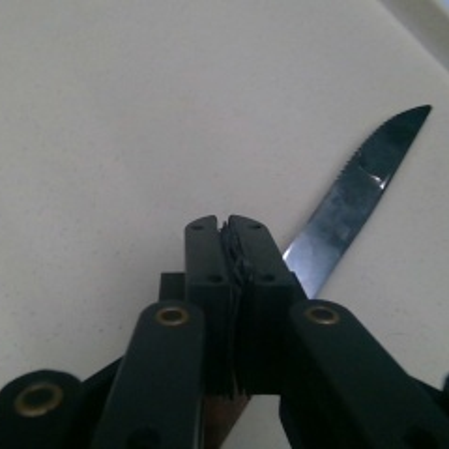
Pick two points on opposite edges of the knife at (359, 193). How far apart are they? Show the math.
Actual size ≈ 1.5 cm
Endpoints: (336, 178), (375, 204)
Size in pixels = √((375 - 336)² + (204 - 178)²) = 47 px
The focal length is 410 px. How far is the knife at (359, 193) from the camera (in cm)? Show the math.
Distance from the camera = focal length · actual size / size in pixels = 410 · 1.5 / 47 = 13.1 cm
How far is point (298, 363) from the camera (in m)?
0.07
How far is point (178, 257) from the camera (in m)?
0.12
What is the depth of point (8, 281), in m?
0.11
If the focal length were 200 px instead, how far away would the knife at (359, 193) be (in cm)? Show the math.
Distance from the camera = focal length · actual size / size in pixels = 200 · 1.5 / 47 = 6.4 cm
